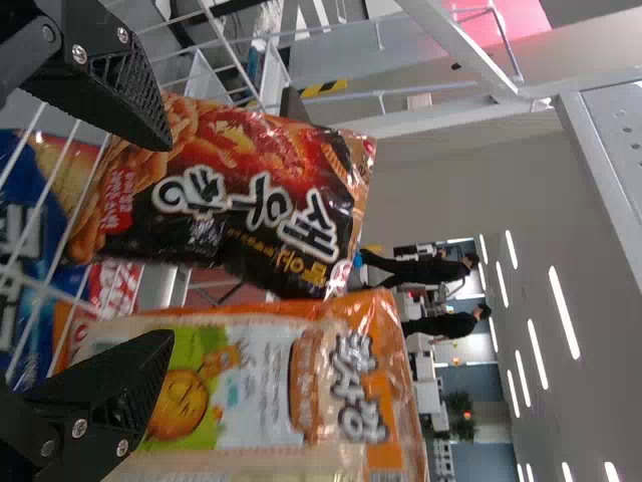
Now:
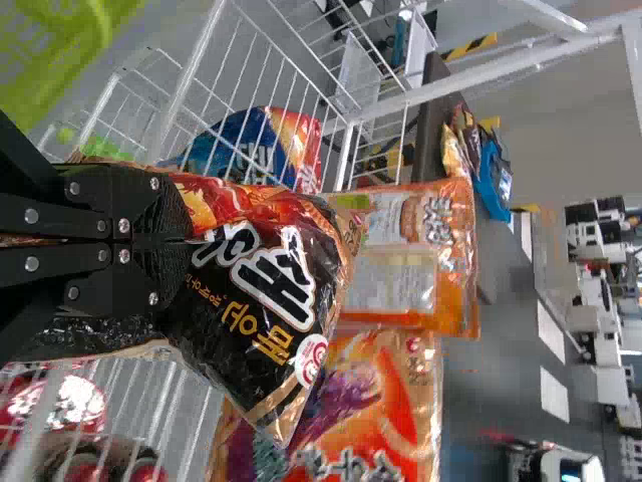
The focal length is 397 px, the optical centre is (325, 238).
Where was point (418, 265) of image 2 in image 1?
out of view
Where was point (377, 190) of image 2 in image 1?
[242, 314]
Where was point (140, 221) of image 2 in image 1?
moved
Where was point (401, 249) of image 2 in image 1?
[292, 460]
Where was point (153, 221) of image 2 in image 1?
moved
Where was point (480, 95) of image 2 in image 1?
hidden
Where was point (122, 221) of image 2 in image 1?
moved
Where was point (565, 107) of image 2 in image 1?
[407, 158]
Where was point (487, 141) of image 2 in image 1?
hidden
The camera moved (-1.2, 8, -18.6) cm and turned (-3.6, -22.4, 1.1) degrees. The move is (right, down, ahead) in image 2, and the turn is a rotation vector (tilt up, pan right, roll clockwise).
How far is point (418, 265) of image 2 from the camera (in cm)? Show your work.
Match in image 1: out of view, so can't triangulate
Depth ≈ 35.4 cm
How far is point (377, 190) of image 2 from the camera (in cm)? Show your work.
Match in image 1: (242, 314)
Lens distortion: small
With the camera's turn undone = (242, 314) rotated by (3.6, 22.4, -1.1) degrees = (401, 288)
Shift in y = 288 − 190 = 98 px
Pixels from centre = 288 − 238 = 50 px
Depth = (focal length × move down − pixels from centre × move ahead) ÷ shift = (397 × 8 − 50 × (-18.6)) ÷ 98 = (3176 − (-930)) ÷ 98 = 4106 ÷ 98 = 41.9 cm
